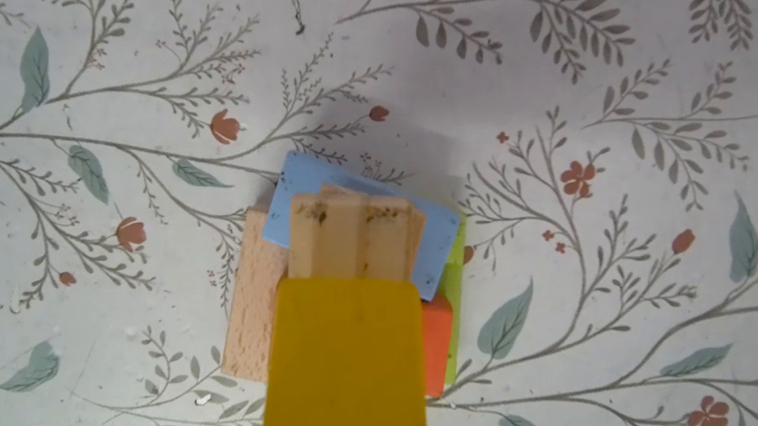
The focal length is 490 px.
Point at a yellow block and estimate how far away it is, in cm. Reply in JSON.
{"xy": [345, 407], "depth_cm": 8.8}
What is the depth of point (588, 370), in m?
0.196
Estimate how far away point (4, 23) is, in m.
0.183
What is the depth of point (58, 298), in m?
0.193
